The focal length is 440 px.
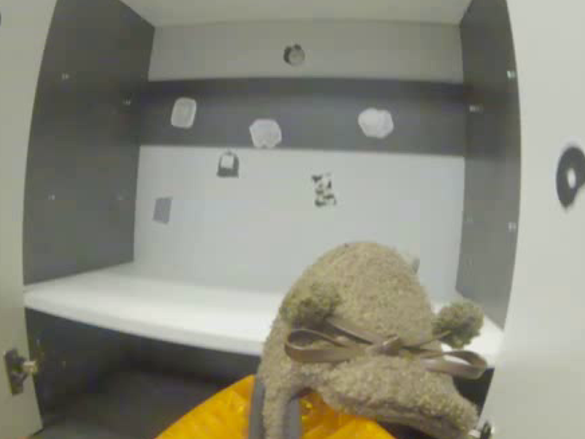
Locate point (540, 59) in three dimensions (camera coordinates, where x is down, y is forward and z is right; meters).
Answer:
(-0.128, 0.255, 0.182)

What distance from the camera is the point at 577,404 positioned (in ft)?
0.57

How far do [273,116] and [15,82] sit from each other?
376 millimetres

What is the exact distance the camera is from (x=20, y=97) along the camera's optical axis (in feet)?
1.16

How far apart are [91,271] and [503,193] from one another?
1.727 feet

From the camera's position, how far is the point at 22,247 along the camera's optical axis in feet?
1.30

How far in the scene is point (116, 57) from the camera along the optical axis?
538 mm

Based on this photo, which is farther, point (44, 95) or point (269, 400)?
point (44, 95)

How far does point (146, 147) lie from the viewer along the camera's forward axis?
2.150 ft

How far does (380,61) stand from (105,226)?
19.30 inches

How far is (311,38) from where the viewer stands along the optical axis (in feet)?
2.00

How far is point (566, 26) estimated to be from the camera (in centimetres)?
20.4

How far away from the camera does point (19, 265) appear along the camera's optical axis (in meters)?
0.38

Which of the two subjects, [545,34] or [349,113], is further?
[349,113]

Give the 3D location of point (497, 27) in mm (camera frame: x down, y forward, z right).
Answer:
(-228, 380, 222)

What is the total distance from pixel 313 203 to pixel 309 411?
511 mm

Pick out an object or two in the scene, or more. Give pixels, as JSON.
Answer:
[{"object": "brown fuzzy shoe", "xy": [369, 322]}]

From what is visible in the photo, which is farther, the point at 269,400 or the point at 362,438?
the point at 269,400
